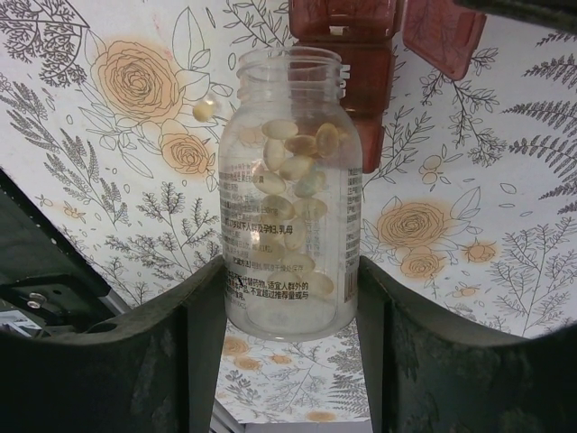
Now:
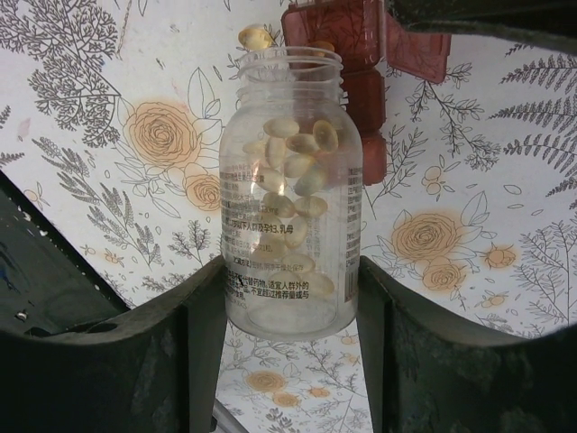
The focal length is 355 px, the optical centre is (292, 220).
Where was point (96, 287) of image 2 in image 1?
[53, 241]
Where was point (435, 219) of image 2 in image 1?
[424, 209]
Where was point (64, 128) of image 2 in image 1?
[16, 58]
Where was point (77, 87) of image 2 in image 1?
[32, 8]
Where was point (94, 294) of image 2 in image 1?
[49, 247]
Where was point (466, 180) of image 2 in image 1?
[464, 174]
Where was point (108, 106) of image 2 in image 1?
[73, 39]
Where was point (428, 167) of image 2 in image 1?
[429, 155]
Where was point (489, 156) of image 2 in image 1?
[493, 152]
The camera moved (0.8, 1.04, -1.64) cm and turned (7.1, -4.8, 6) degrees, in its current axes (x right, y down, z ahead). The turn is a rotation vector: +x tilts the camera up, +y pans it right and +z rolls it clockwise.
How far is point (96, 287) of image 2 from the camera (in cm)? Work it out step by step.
In image 1: (53, 241)
Lens distortion: small
Without the rotation = (53, 241) rotated by (-7.1, 4.8, -6) degrees = (96, 306)
Disparity in y = 306 - 287 = 19 px
Pixels from centre = 306 - 220 = 86 px
Depth = (focal length * move down - pixels from centre * move ahead) / disparity = (355 * 1.04 - 86 * (-1.64)) / 19 = (369.2 - (-141.04)) / 19 = 510.24 / 19 = 26.9 cm
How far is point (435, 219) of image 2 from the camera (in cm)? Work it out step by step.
In image 1: (424, 209)
Lens distortion: small
Without the rotation = (424, 209) rotated by (-7.1, 4.8, -6) degrees = (460, 238)
Disparity in x = 460 - 435 = 25 px
Pixels from centre = 460 - 292 = 168 px
Depth = (focal length * move right - pixels from centre * move ahead) / disparity = (355 * 0.8 - 168 * (-1.64)) / 25 = (284 - (-275.52)) / 25 = 559.52 / 25 = 22.4 cm
